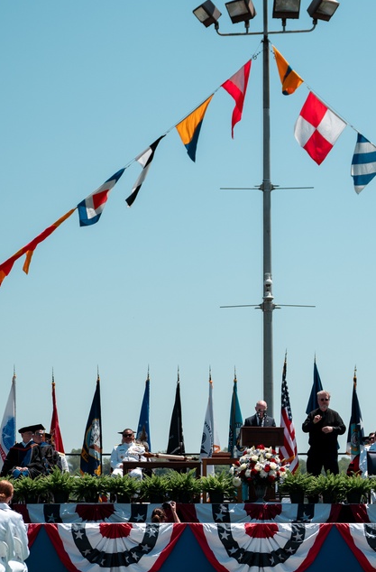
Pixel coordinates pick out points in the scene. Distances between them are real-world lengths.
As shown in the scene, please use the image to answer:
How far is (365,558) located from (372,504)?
33.7 inches

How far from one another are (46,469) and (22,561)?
8.77 m

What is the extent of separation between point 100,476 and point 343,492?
3.71 m

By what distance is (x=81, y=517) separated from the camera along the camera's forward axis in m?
18.5

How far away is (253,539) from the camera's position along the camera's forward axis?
17.6m

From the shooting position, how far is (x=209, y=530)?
17616 millimetres

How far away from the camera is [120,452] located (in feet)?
76.7

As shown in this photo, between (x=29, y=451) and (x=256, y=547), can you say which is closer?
(x=256, y=547)

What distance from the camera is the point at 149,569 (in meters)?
17.8

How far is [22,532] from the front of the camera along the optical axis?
43.2 ft

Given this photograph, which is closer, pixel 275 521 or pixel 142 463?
pixel 275 521

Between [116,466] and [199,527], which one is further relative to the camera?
[116,466]

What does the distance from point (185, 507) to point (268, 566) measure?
1.57m

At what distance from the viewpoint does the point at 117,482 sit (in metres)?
18.6

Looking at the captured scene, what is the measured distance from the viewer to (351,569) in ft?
57.7

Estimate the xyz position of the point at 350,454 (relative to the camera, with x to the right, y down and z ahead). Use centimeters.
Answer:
(352, 365, 2681)

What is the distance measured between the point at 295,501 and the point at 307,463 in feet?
8.76

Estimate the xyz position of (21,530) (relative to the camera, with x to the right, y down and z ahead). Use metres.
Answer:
(-1.76, 2.58, 13.18)

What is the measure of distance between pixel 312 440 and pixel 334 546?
9.74 feet

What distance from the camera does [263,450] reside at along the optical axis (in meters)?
18.7

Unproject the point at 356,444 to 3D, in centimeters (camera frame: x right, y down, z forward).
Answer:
(460, 432, 3374)
